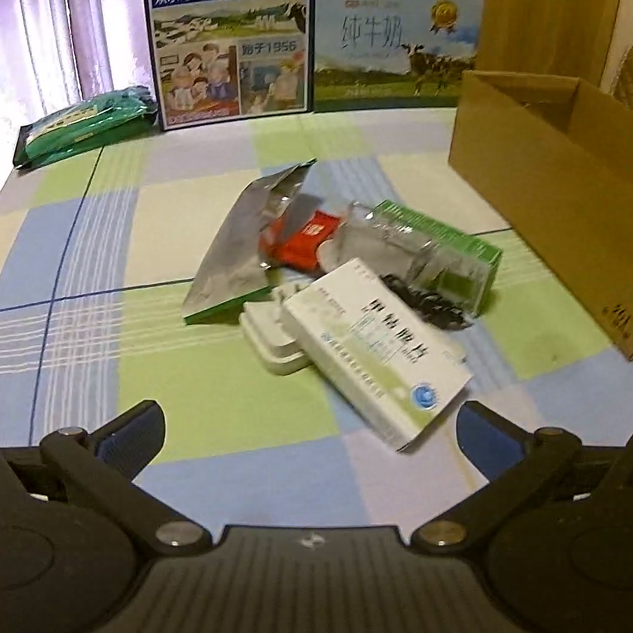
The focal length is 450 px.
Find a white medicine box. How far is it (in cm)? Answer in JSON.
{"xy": [375, 351], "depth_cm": 28.2}
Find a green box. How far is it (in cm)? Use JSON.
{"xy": [441, 248], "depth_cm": 34.0}
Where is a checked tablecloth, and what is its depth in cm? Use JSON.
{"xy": [75, 331], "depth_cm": 33.8}
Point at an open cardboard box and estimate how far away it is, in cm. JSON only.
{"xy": [586, 212], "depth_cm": 33.4}
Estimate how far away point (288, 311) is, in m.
0.288
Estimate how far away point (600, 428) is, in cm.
27.7
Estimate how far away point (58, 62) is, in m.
1.145
